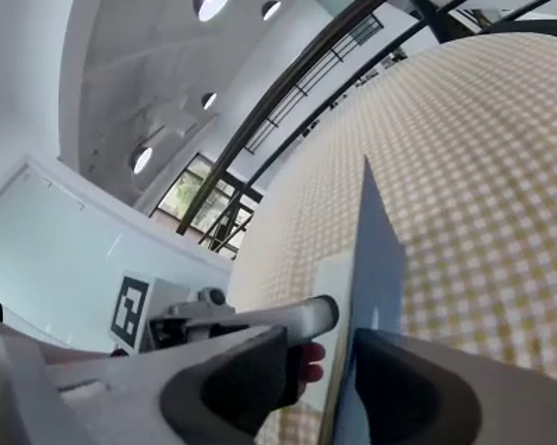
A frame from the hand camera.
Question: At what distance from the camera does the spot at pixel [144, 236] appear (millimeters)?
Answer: 1643

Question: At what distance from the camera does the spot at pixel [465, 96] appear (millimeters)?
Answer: 232

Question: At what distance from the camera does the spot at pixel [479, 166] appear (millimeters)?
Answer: 176

